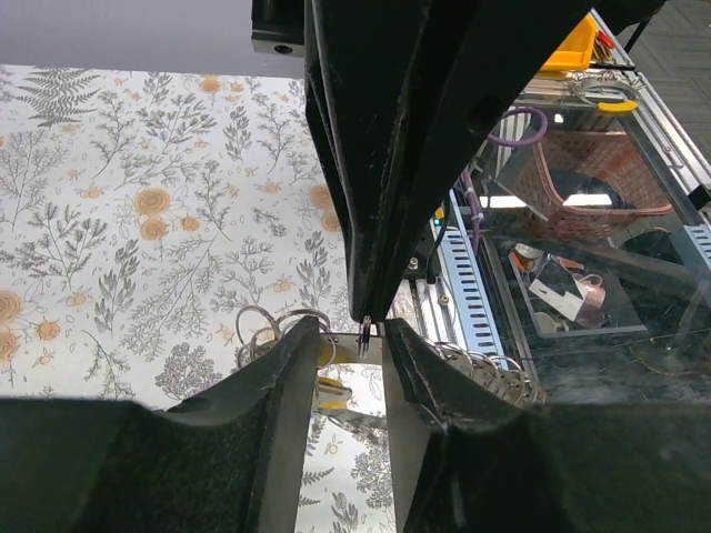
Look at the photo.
The surface at (86, 250) appears at a camera distance of 454 millimeters.
In this image, the depth of the surface at (410, 475) is roughly 72 millimeters.
The estimated depth of the surface at (34, 350) from the camera is 394 millimeters.
The image puts the surface at (397, 425) at a depth of 96 millimeters.
Measured in 3D, the distance from the surface at (410, 475) to the surface at (439, 161) is 69 millimeters.
Checking the surface at (663, 300) against the surface at (439, 161), the one with less depth is the surface at (439, 161).
In the real scene, the surface at (34, 350) and the surface at (397, 425) are separated by 429 millimeters, point to point.
